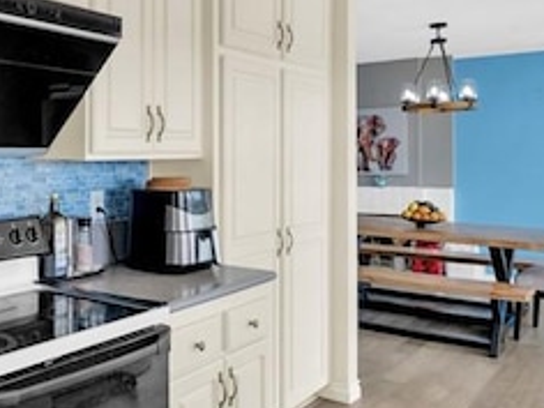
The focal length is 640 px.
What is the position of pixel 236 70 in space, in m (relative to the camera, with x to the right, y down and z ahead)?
(-0.17, -0.57, 2.72)

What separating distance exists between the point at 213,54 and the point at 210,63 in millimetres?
38

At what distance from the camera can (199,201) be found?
2.45m

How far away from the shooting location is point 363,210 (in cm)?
785

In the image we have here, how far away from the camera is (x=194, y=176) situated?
264 cm

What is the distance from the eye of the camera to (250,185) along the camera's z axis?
287cm

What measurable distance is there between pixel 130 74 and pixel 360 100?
6095 mm

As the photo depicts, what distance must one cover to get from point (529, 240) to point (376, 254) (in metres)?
1.12

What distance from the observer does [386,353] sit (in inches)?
187

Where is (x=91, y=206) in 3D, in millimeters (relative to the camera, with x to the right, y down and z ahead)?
(-726, 10, 2462)

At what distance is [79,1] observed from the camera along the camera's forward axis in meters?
1.92

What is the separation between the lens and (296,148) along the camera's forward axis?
127 inches

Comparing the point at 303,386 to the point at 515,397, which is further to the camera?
the point at 515,397

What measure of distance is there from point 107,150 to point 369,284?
3904 millimetres

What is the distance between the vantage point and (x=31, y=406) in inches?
56.6

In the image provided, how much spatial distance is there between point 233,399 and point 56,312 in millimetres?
798

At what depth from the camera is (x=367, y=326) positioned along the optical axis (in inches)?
211

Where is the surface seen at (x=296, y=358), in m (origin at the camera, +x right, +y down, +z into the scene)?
(0.08, 0.75, 3.32)

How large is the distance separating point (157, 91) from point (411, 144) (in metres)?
5.68
